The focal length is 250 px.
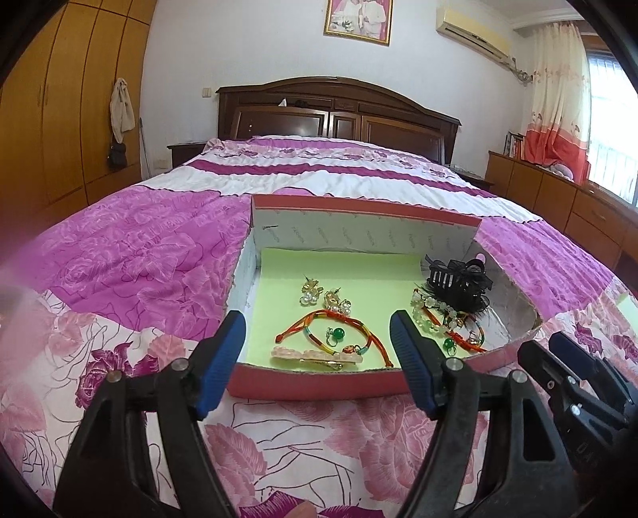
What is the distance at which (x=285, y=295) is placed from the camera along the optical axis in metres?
0.24

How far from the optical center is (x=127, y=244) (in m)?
0.27

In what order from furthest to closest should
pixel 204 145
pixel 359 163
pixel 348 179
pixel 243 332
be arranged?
1. pixel 204 145
2. pixel 359 163
3. pixel 348 179
4. pixel 243 332

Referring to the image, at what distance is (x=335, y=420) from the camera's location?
132 mm

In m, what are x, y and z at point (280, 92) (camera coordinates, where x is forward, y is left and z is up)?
(1.610, 0.275, 1.274)

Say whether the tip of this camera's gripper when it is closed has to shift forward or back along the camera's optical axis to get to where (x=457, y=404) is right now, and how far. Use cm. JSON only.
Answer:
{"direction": "back", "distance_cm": 7.8}

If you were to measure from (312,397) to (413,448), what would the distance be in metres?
0.08

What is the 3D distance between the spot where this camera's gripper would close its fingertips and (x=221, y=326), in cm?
5.2

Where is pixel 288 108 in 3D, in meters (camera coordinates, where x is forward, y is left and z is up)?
(1.636, 0.204, 1.117)

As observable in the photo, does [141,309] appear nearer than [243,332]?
No

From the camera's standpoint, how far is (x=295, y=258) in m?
0.27

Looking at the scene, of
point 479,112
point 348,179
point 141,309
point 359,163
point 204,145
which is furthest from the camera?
point 479,112

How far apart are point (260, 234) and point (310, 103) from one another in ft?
6.00

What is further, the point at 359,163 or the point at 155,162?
the point at 155,162

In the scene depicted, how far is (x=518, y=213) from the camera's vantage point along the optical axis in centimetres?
70.3

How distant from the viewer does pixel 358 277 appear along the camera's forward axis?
0.883ft

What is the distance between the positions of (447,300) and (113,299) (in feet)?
1.18

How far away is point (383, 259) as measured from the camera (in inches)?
10.97

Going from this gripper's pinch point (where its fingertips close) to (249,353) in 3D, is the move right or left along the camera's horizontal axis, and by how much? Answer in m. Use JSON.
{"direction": "left", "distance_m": 0.050}

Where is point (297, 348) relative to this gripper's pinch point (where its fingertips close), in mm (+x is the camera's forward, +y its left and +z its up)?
(52, 14, -40)

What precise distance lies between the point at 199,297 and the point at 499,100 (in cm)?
282.1

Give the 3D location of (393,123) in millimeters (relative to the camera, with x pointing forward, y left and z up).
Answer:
(1677, -625, 1036)

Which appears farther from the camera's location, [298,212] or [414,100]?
[414,100]

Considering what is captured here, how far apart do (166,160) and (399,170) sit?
2.02m

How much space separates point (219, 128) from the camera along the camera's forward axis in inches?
68.04

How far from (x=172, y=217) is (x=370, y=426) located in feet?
1.32

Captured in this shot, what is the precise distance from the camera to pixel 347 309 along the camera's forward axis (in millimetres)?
224
